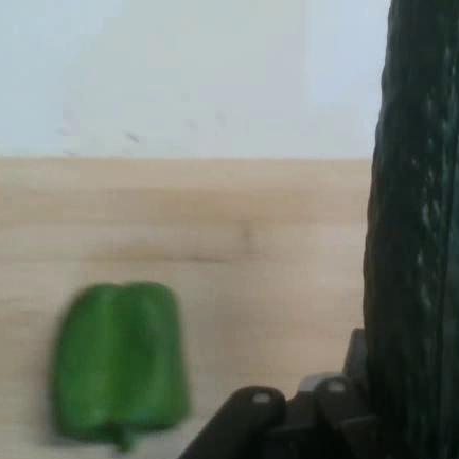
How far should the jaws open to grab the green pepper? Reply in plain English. About 6.5cm, judging by the image.
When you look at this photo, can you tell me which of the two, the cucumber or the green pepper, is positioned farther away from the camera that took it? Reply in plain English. It's the green pepper.
